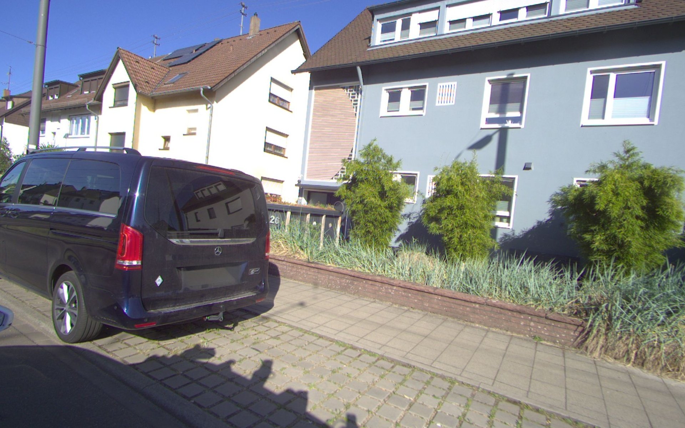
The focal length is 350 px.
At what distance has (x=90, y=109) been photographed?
78.9ft

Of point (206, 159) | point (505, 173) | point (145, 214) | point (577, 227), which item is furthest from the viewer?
point (206, 159)

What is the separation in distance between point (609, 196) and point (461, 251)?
322 cm

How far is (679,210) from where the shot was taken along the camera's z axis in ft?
21.8

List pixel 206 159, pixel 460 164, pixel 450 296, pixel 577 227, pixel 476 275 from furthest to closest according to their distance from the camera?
pixel 206 159, pixel 460 164, pixel 577 227, pixel 476 275, pixel 450 296

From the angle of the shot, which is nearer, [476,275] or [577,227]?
[476,275]

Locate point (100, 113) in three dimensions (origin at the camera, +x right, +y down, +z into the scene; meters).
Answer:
(-16.11, -7.02, 23.24)

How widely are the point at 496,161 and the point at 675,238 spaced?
4.60 metres

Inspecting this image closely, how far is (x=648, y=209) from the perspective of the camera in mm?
7057

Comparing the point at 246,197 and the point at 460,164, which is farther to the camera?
the point at 460,164

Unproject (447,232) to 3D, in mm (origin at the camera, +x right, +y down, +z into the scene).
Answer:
(2668, 220, 9082)

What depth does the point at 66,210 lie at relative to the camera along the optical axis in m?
3.45

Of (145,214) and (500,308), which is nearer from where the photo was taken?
(145,214)

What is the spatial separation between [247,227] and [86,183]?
159 cm

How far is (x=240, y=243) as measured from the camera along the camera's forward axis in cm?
388

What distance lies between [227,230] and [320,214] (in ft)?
20.1

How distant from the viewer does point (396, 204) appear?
32.5 ft

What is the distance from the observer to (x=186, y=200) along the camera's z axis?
10.8 ft

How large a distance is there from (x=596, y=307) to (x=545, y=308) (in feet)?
1.96

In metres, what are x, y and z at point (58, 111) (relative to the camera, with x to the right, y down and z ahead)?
(-20.39, -7.74, 25.13)

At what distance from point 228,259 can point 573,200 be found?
7.37 m

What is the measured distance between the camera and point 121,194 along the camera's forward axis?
3131mm

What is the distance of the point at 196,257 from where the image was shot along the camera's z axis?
3432 millimetres
